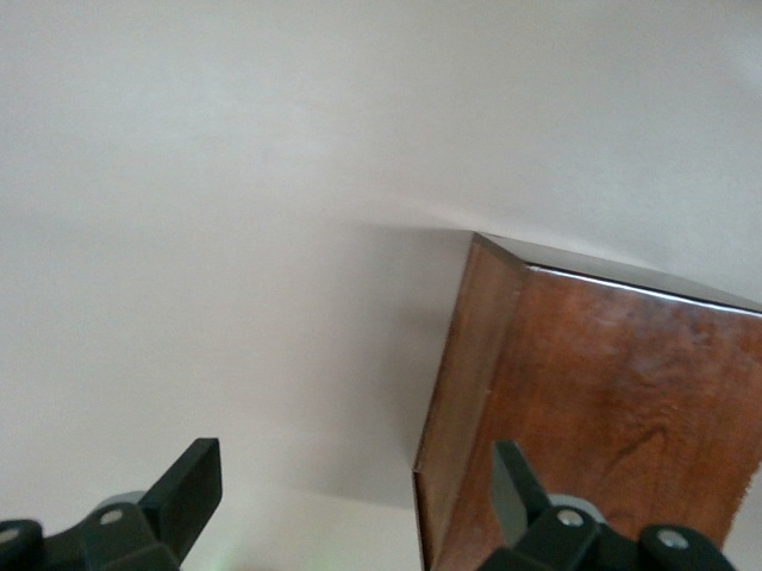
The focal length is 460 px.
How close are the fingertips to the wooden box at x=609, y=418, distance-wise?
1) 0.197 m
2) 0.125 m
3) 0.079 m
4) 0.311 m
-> 4)
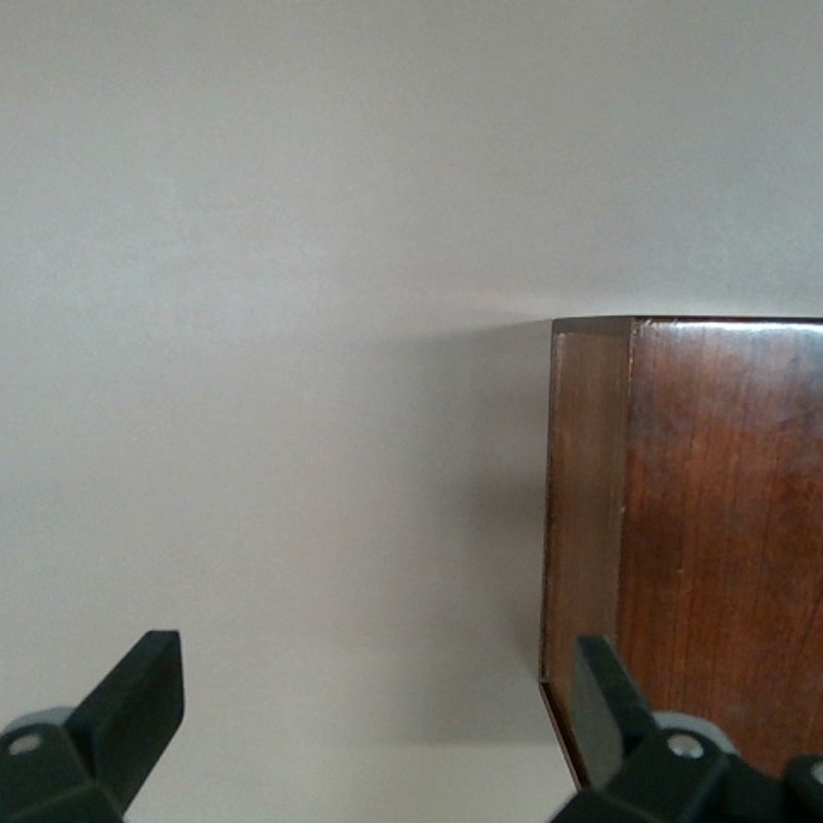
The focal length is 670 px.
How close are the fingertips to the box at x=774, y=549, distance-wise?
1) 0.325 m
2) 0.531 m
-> 1)
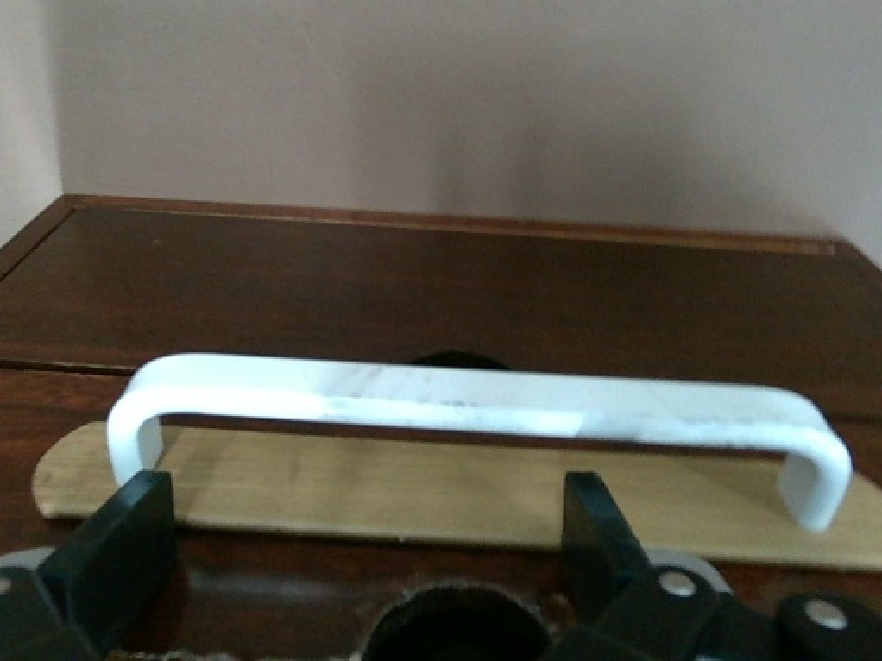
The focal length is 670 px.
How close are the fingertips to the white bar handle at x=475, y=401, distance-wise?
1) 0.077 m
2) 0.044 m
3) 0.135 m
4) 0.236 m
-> 2)
